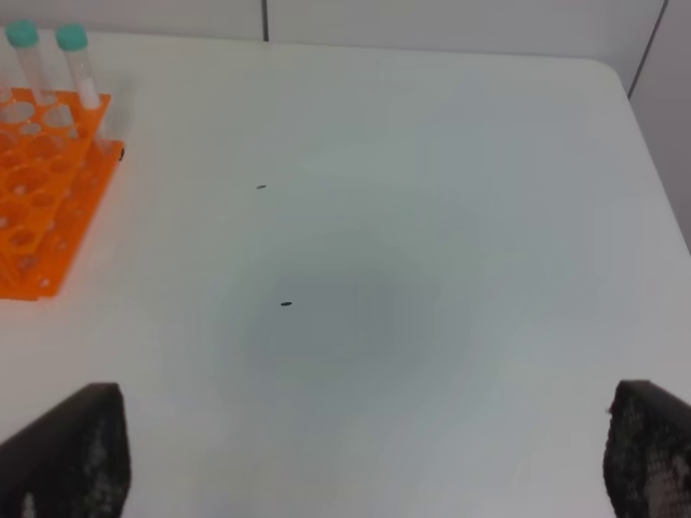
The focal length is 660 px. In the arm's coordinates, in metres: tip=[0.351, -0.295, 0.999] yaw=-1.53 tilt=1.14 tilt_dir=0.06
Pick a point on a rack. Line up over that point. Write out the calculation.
Rack: pixel (44, 205)
Going straight down, the gripper lands: below the picture
Offset right in the picture ≈ -0.212 m
Offset up in the picture ≈ 0.290 m
Picture right, in the arm's axes = (cos(yaw), sin(yaw)) = (cos(-1.53), sin(-1.53)) = (0.041, -0.999)
Picture up, in the arm's axes = (-sin(yaw), cos(yaw)) = (0.999, 0.041)
Move = offset right × picture right + offset up × picture up = -0.212 × (0.041, -0.999) + 0.290 × (0.999, 0.041) = (0.281, 0.224) m
Goal = tip + move = (0.351, -0.295) + (0.281, 0.224) = (0.632, -0.071) m
Distance to move = √(0.281² + 0.224²) = 0.359 m
Lined up before the move (within 0.02 m)? 0.359 ≥ 0.02, so no
